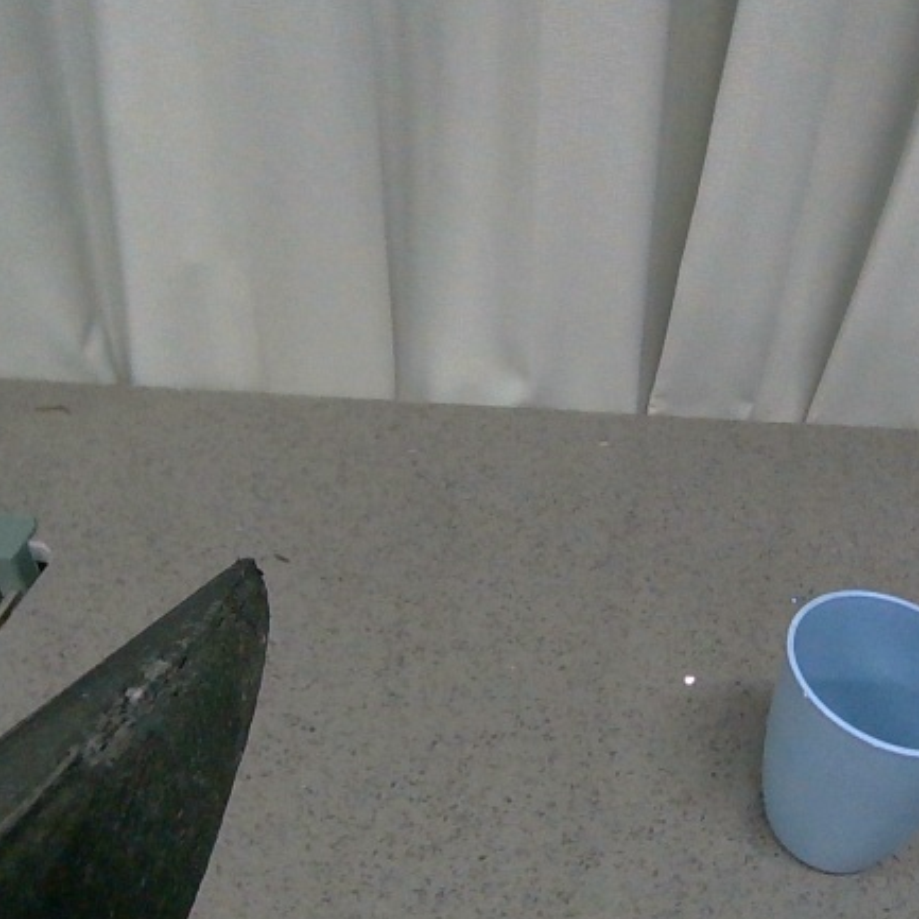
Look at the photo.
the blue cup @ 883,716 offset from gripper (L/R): Right by 15 cm
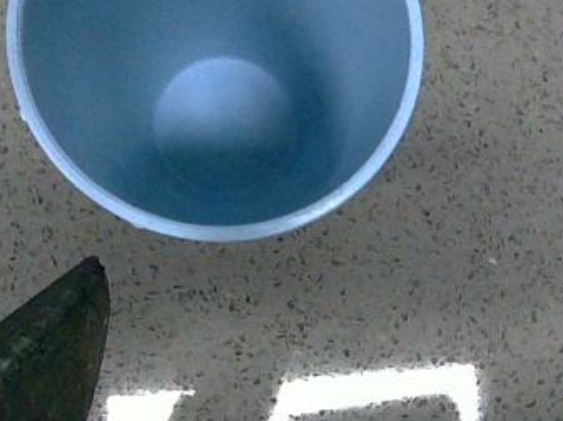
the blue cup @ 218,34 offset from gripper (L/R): Left by 4 cm
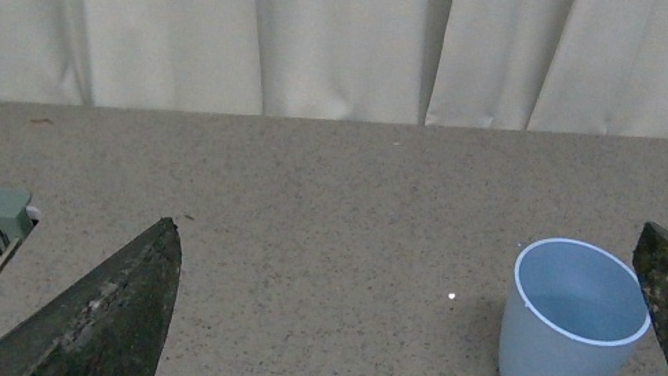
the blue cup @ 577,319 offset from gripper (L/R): Right by 15 cm
